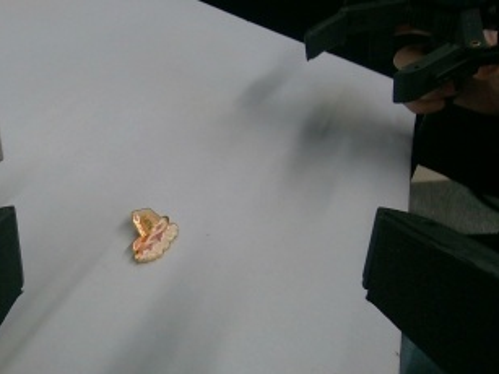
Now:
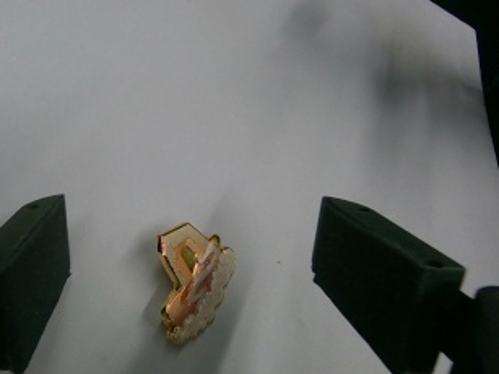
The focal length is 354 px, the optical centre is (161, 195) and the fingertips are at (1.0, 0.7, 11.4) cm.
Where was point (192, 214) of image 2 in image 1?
[152, 204]
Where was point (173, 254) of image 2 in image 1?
[138, 220]
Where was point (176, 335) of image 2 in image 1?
[138, 257]
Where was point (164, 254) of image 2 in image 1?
[134, 220]
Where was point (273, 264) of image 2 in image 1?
[204, 235]
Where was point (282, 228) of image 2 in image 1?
[212, 217]
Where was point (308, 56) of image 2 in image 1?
[253, 117]
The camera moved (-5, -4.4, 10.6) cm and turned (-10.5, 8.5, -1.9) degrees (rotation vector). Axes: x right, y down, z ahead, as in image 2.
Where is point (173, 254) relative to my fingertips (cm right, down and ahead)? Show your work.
Match in image 1: (138, 220)
Lens distortion: small
Corrected for the turn = (138, 220) rotated by (10.5, -8.5, 1.9) degrees = (84, 153)
Parallax in y = 153 - 254 = -101 px
Pixels from centre = 153 - 195 = -42 px
Depth = (focal length · move down - pixels from centre · move ahead) / parallax = (354 · (-4.4) - (-42) · 10.6) / (-101) = (-1557.6 - (-445.2)) / (-101) = -1112.4 / (-101) = 11.0 cm
Right of the camera = (x - centre x) · depth / focal length = (173 - 161) · 11.0 / 354 = 0.4 cm
Down from the camera = (y - centre y) · depth / focal length = (254 - 195) · 11.0 / 354 = 1.8 cm
Offset = (right, down, depth) - fingertips = (0.4, 1.8, 11.0) - (1.0, 0.7, 11.4) = (-0.6, 1.1, -0.4) cm
Between the fingers? yes
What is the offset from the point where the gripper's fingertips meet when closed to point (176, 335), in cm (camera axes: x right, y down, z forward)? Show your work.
Match in image 1: (138, 257)
Lens distortion: small
Corrected for the turn = (138, 257) rotated by (10.5, -8.5, 1.9) degrees = (84, 190)
Parallax in y = 190 - 335 = -145 px
Pixels from centre = 190 - 195 = -5 px
Depth = (focal length · move down - pixels from centre · move ahead) / parallax = (354 · (-4.4) - (-5) · 10.6) / (-145) = (-1557.6 - (-53)) / (-145) = -1504.6 / (-145) = 10.4 cm
Right of the camera = (x - centre x) · depth / focal length = (176 - 161) · 10.4 / 354 = 0.4 cm
Down from the camera = (y - centre y) · depth / focal length = (335 - 195) · 10.4 / 354 = 4.1 cm
Offset = (right, down, depth) - fingertips = (0.4, 4.1, 10.4) - (1.0, 0.7, 11.4) = (-0.6, 3.4, -1.0) cm
Between the fingers? no
